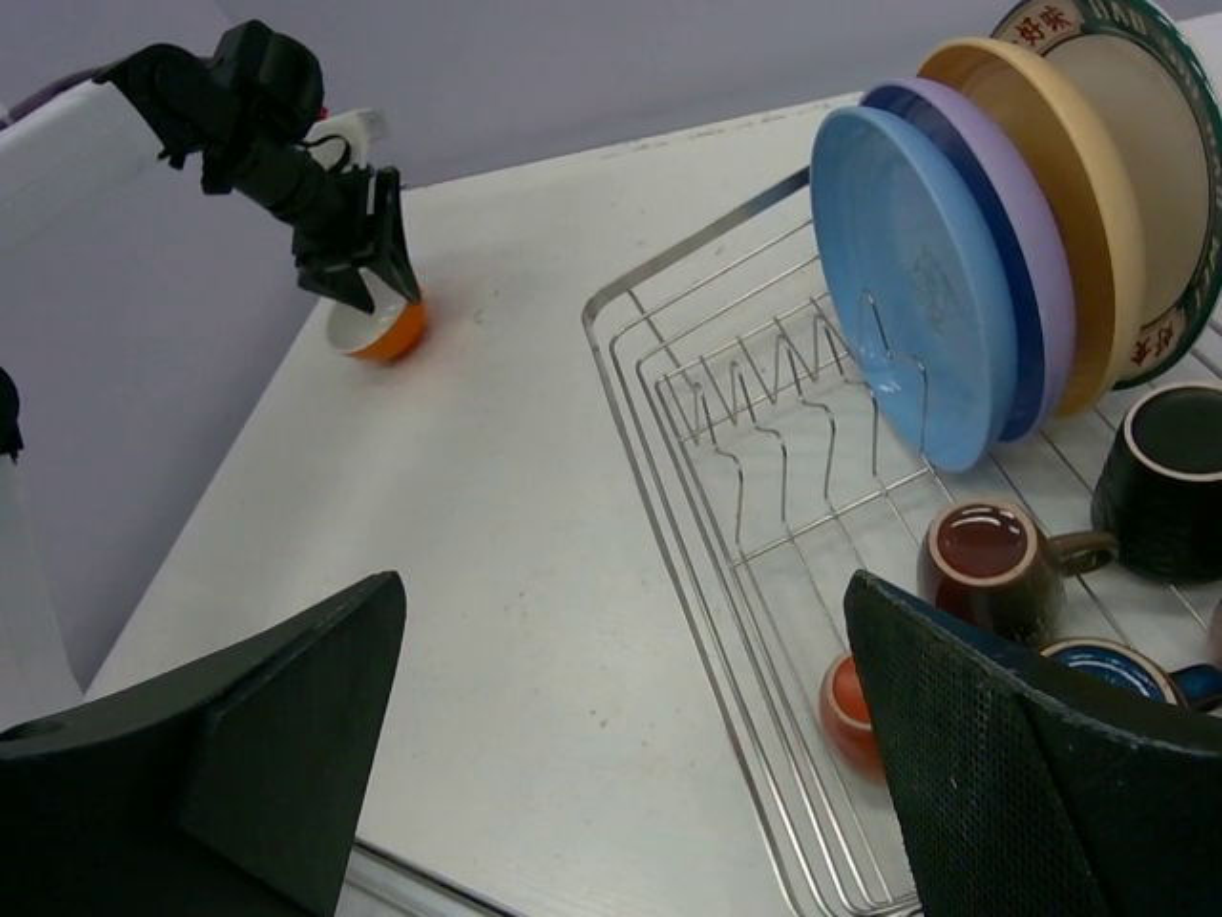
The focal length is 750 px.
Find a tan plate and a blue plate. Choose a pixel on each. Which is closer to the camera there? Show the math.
Tan plate: pixel (1072, 153), depth ~ 29.6 cm
Blue plate: pixel (902, 230), depth ~ 41.6 cm
Comparison: 29.6 < 41.6
Closer to the camera: tan plate
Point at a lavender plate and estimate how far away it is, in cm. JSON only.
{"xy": [982, 153], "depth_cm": 30.2}
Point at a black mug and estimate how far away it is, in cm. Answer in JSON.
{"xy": [1156, 501], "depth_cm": 31.2}
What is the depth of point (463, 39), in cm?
79.4
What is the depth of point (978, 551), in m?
0.311
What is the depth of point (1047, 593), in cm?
31.9
